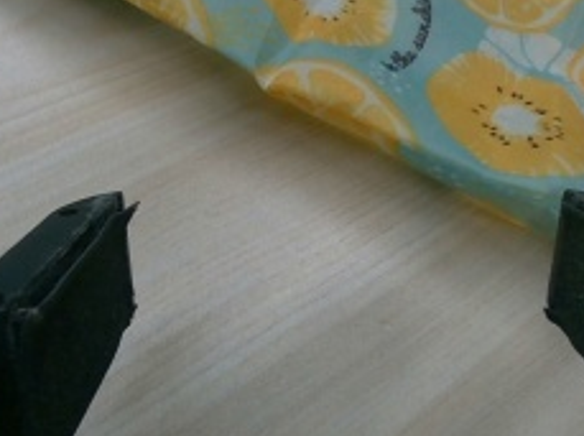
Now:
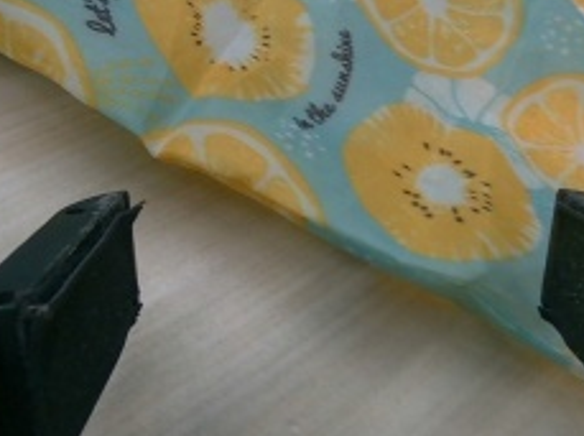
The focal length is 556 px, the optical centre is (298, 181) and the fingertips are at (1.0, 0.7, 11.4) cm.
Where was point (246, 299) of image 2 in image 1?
[338, 220]
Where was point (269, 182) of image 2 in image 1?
[366, 109]
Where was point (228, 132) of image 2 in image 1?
[327, 69]
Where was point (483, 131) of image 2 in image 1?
[550, 79]
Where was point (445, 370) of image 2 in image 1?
[518, 286]
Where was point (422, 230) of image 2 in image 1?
[501, 154]
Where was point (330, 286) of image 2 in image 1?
[413, 210]
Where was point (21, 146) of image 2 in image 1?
[140, 89]
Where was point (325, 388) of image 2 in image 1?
[413, 294]
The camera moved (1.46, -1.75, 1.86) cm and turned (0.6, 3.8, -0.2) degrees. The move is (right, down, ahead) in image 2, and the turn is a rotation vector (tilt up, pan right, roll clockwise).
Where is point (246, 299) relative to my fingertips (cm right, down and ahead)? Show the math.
In image 1: (338, 220)
Lens distortion: small
Without the rotation = (338, 220) rotated by (-0.6, -3.8, 0.2) degrees = (301, 226)
Shift in y = 226 - 299 = -73 px
Pixels from centre = 226 - 181 = 45 px
Depth = (focal length × move down - pixels from centre × move ahead) / shift = (556 × (-1.75) - 45 × 1.86) / (-73) = (-973 - 83.7) / (-73) = -1056.7 / (-73) = 14.5 cm
Right of the camera = (x - centre x) × depth / focal length = (246 - 298) × 14.5 / 556 = -1.4 cm
Down from the camera = (y - centre y) × depth / focal length = (299 - 181) × 14.5 / 556 = 3.1 cm
Offset = (right, down, depth) - fingertips = (-1.4, 3.1, 14.5) - (1.0, 0.7, 11.4) = (-2.4, 2.4, 3.1) cm
Between the fingers? no
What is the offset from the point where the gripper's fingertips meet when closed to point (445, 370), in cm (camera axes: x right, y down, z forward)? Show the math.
In image 1: (518, 286)
Lens distortion: small
Without the rotation = (518, 286) rotated by (-0.6, -3.8, 0.2) degrees = (476, 290)
Shift in y = 290 - 370 = -80 px
Pixels from centre = 290 - 181 = 109 px
Depth = (focal length × move down - pixels from centre × move ahead) / shift = (556 × (-1.75) - 109 × 1.86) / (-80) = (-973 - 202.74) / (-80) = -1175.74 / (-80) = 14.7 cm
Right of the camera = (x - centre x) × depth / focal length = (445 - 298) × 14.7 / 556 = 3.9 cm
Down from the camera = (y - centre y) × depth / focal length = (370 - 181) × 14.7 / 556 = 5.0 cm
Offset = (right, down, depth) - fingertips = (3.9, 5.0, 14.7) - (1.0, 0.7, 11.4) = (2.9, 4.3, 3.3) cm
Between the fingers? no
